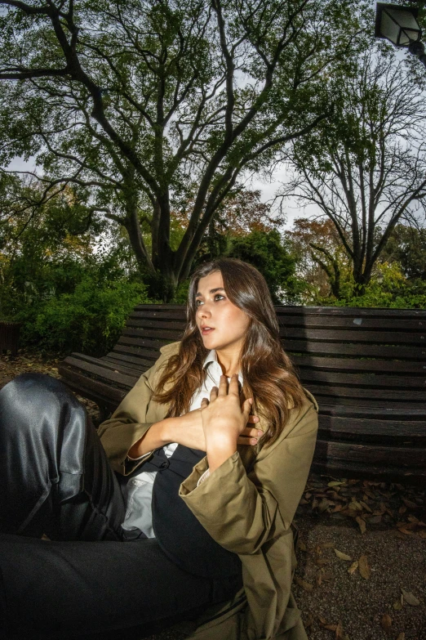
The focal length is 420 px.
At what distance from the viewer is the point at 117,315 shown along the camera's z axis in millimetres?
7230

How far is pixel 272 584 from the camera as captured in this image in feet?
4.63

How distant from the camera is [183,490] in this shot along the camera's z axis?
1.32 metres

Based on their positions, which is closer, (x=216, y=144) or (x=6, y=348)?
(x=6, y=348)

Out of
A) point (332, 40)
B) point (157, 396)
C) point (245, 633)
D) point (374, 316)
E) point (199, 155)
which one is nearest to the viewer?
point (245, 633)

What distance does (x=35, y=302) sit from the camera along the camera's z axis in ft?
29.6

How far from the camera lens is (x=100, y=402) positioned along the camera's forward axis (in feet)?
12.1

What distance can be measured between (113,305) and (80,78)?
8433 mm

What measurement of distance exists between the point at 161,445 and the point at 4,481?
593mm

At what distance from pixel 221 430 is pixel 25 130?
15525 mm

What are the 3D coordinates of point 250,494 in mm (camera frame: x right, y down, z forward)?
(115, 542, 1302)

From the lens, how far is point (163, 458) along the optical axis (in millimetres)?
1776

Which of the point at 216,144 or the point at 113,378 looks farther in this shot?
the point at 216,144

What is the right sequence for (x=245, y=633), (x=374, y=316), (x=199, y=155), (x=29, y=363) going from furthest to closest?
(x=199, y=155) > (x=29, y=363) > (x=374, y=316) > (x=245, y=633)

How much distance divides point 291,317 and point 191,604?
2.22m

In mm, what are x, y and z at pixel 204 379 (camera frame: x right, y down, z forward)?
(-40, 280, 1970)

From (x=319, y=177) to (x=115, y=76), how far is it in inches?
306

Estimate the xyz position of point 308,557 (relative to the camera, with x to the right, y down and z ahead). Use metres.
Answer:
(0.55, 1.36, 2.41)

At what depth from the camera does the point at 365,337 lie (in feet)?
9.98

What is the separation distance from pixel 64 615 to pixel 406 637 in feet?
5.15

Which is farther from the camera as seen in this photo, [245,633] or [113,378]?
[113,378]

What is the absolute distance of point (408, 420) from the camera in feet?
7.76

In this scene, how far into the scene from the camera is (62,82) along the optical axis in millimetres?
13922
